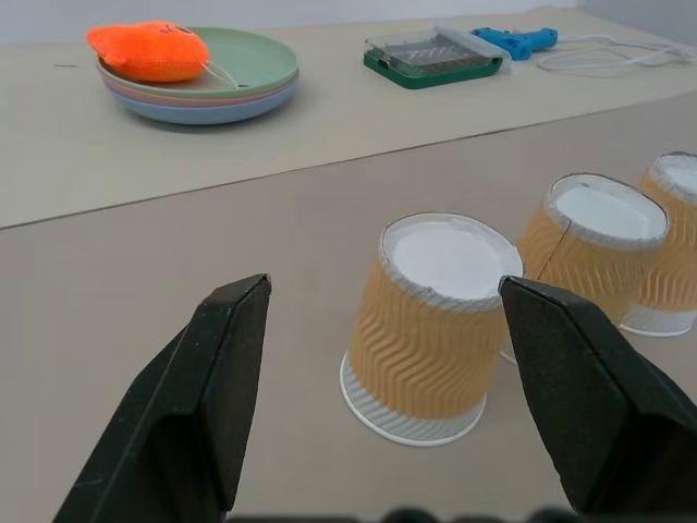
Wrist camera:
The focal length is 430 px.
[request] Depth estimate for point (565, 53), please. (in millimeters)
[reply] 680 millimeters
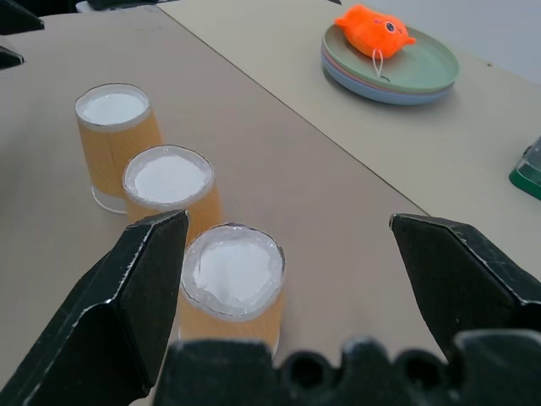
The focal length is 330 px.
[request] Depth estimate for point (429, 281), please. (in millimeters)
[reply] 83 millimeters
